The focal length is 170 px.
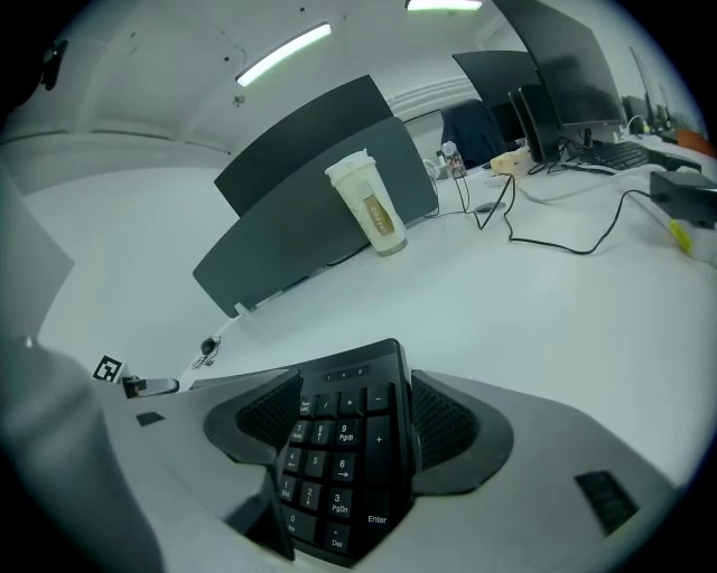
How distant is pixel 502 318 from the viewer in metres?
0.115

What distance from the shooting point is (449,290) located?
0.175 metres

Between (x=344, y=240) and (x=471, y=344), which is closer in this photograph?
(x=471, y=344)

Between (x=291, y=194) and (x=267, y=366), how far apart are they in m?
0.374

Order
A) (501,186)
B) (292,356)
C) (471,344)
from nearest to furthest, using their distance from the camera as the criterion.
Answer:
1. (471,344)
2. (292,356)
3. (501,186)

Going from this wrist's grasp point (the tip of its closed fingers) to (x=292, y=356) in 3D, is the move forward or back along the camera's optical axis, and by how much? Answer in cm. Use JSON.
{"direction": "forward", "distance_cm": 11.3}

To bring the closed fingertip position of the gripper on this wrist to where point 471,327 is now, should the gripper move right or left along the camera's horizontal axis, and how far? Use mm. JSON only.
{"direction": "right", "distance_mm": 105}

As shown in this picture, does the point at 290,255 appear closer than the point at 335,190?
No

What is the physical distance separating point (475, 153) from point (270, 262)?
1.380m

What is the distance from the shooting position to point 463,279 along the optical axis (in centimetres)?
17.6

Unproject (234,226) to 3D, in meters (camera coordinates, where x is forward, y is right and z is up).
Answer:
(0.402, -0.344, 0.166)

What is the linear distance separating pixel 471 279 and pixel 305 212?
38.1cm

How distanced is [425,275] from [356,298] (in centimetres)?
10.9

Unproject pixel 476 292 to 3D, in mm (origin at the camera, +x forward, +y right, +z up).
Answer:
(151, 122, -7)

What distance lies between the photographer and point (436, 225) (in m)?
0.347

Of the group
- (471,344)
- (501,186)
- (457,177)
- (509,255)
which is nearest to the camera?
(471,344)

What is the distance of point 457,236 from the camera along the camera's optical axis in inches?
10.17

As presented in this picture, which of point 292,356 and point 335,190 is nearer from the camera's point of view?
point 292,356

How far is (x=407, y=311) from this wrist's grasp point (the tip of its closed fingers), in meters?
0.104

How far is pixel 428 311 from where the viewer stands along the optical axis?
0.168 meters

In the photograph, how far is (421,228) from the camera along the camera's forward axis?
374 millimetres

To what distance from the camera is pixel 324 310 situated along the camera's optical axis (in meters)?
0.286

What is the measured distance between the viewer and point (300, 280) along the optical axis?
0.533 m

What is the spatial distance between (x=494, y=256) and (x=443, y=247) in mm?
91

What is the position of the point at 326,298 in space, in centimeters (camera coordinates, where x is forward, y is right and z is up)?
(32.2, -5.8, -2.5)

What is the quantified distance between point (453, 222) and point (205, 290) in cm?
81.4

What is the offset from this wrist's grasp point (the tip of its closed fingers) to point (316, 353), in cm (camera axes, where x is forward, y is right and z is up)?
(9.6, -4.4, -3.3)
